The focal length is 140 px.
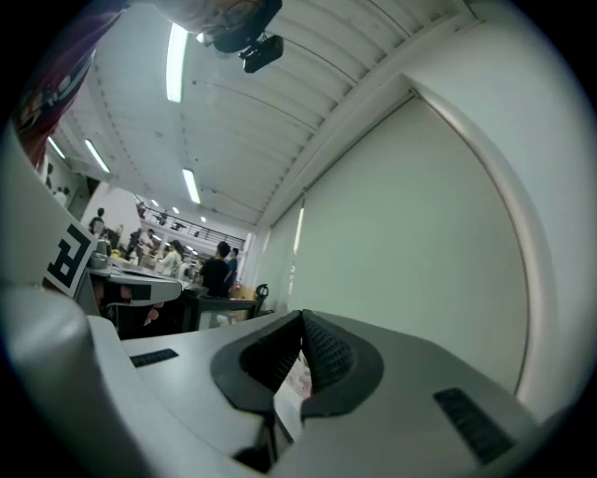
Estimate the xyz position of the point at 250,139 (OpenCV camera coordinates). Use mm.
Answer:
(-773, -1513, 1778)

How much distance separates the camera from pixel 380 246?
2.437 feet

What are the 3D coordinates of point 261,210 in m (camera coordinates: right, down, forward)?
(-1.087, -0.792, 3.675)

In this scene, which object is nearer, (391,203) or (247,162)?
(391,203)

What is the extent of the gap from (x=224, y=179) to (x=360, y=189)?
2840 mm

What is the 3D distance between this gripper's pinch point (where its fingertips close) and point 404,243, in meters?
0.731

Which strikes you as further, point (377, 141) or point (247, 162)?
point (247, 162)

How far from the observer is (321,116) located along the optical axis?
1372 mm

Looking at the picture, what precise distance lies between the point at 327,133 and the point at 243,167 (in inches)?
66.11

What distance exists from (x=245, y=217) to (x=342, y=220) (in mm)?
3675

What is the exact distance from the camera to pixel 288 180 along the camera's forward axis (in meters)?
2.273

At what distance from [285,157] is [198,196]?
7.218 ft

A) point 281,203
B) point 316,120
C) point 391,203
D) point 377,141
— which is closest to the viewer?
point 391,203

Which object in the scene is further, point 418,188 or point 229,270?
point 229,270

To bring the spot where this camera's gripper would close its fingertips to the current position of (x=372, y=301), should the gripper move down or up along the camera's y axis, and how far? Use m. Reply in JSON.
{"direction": "down", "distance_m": 0.281}

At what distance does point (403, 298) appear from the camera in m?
0.534

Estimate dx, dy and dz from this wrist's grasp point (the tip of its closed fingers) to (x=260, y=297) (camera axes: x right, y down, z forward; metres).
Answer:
(-0.536, 0.714, 1.633)

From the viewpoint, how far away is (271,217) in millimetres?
3236

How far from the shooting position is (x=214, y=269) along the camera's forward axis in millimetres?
1825

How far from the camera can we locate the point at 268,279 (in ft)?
8.227

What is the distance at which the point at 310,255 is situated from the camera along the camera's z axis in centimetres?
143.7

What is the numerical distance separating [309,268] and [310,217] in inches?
25.53

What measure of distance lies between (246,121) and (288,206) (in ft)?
5.306

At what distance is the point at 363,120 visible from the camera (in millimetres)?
1073

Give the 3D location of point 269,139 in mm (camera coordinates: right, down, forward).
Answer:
(-476, -1466, 1763)

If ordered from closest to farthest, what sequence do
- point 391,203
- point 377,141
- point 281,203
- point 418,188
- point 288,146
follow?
point 418,188, point 391,203, point 377,141, point 288,146, point 281,203

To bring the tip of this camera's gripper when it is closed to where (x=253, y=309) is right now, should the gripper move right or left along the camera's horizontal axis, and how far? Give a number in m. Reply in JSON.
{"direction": "left", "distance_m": 0.249}
